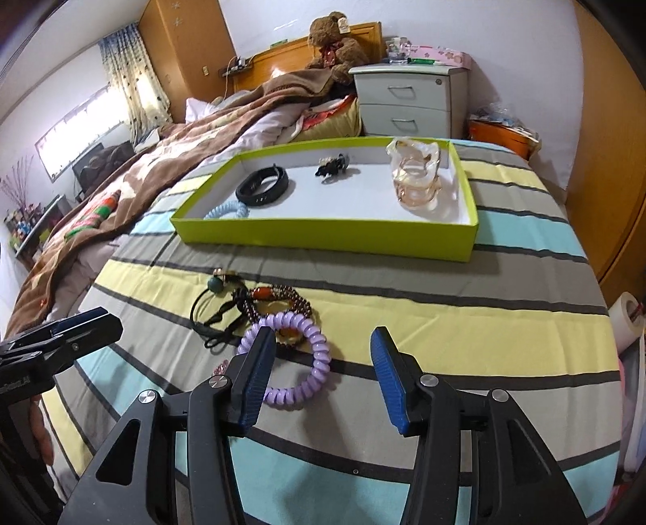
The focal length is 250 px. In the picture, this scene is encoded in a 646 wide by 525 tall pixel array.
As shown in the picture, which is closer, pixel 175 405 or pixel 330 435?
pixel 175 405

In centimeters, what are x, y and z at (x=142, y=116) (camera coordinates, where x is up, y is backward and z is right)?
(163.5, -172.2, -188.2)

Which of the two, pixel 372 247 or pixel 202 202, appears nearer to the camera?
pixel 372 247

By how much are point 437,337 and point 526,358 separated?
0.060 m

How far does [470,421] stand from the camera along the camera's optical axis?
58mm

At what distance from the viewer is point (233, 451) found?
10.5cm

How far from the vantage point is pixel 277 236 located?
192mm

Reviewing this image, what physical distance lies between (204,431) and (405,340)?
0.367ft

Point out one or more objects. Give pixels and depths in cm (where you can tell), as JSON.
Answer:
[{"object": "teal bead", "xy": [216, 285], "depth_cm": 18.1}, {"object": "purple coil tie", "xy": [299, 355]}, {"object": "black band", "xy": [263, 186]}, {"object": "small dark clip", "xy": [333, 166], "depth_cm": 25.1}, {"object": "lime-green tray", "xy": [323, 236], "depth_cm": 17.7}, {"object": "brown bead bracelet", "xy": [279, 301]}]

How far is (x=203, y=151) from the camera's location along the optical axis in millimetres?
754

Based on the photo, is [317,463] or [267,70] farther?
[267,70]

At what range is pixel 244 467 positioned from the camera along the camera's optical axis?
0.099 metres

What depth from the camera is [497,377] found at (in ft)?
0.330

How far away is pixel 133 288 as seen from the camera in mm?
221

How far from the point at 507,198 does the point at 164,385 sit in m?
0.338

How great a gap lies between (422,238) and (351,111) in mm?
994

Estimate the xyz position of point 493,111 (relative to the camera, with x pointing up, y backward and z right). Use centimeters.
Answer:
(73.8, -75.7, 79.2)

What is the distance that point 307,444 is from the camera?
0.341 ft
